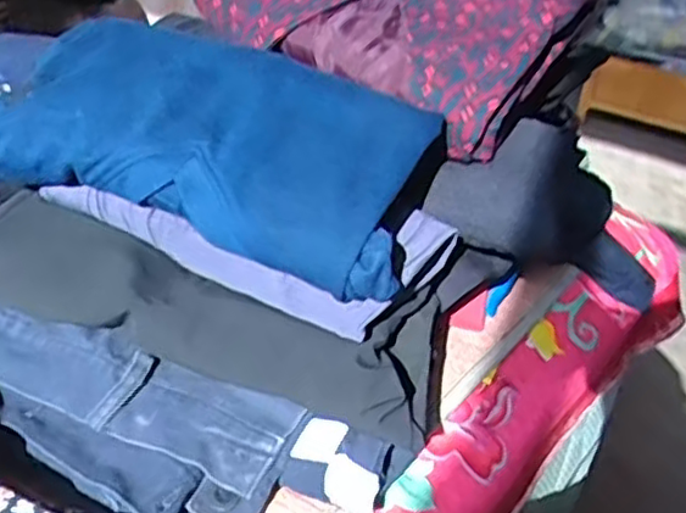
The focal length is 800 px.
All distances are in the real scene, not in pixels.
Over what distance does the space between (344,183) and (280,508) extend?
179 mm

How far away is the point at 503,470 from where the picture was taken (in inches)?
19.86

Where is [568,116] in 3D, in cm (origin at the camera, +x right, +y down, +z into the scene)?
(20.0, -12.4, 70.7)

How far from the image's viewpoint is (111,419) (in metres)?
0.430

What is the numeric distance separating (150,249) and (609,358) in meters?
0.414

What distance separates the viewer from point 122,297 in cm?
43.4

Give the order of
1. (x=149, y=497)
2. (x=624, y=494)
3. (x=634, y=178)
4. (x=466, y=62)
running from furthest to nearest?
(x=634, y=178)
(x=624, y=494)
(x=466, y=62)
(x=149, y=497)

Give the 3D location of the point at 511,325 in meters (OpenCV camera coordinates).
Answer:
(0.128, 0.053, 0.609)

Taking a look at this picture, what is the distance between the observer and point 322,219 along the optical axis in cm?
42.7

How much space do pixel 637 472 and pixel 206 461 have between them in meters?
0.889

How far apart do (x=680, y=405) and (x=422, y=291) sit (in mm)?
1030

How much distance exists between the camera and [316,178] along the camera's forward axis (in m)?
0.446

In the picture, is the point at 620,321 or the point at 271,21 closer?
the point at 271,21

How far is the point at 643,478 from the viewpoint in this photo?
3.734 ft

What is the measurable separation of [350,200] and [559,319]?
28.3 cm

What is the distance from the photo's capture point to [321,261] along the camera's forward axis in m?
0.428

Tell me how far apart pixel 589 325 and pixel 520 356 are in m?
0.098

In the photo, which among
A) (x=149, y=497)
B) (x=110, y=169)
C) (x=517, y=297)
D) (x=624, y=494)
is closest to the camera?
(x=149, y=497)

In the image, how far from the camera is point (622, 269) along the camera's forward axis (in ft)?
2.341

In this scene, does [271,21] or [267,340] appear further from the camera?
[271,21]

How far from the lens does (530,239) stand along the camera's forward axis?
521mm

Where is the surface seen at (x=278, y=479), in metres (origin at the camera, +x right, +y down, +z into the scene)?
(-0.035, 0.120, 0.433)
